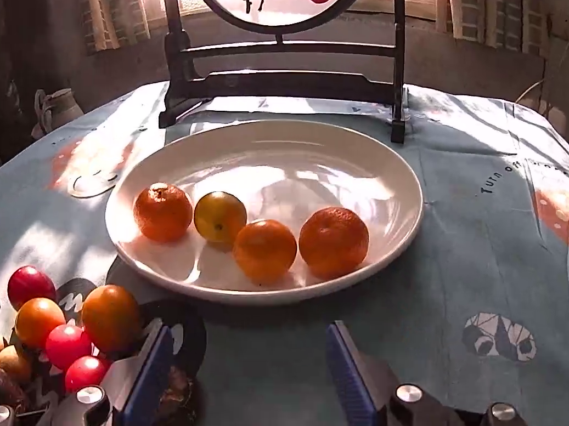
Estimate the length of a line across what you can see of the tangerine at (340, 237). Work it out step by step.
True size ≈ 4.4 cm
Endpoints: (302, 257), (365, 225)
Size in pixels = sqrt((365 - 302)^2 + (257 - 225)^2) = 71 px
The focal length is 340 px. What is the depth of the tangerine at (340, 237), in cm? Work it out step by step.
Depth = focal length * true size / size in pixels = 340 * 4.4 / 71 = 21.1 cm
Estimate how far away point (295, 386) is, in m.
0.165
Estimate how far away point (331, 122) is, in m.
0.428
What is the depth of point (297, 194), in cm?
29.5
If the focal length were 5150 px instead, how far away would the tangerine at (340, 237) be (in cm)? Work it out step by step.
Depth = focal length * true size / size in pixels = 5150 * 4.4 / 71 = 319.2 cm
